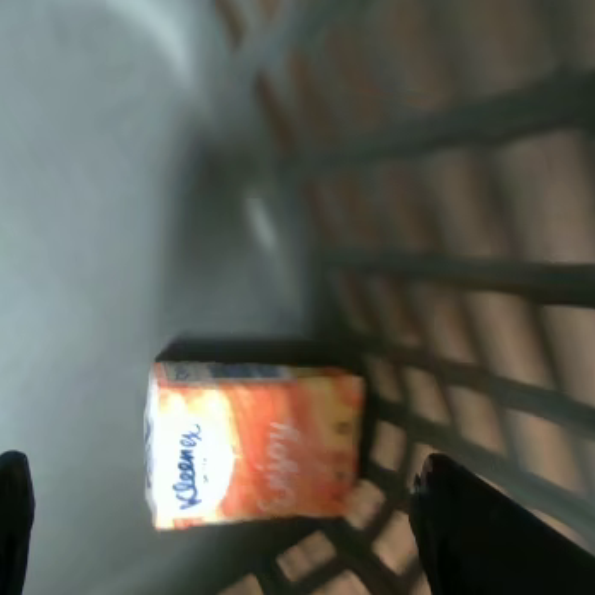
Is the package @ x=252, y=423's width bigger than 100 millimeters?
no

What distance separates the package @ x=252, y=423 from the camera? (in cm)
19.3 centimeters

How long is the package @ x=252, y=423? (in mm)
78 millimeters

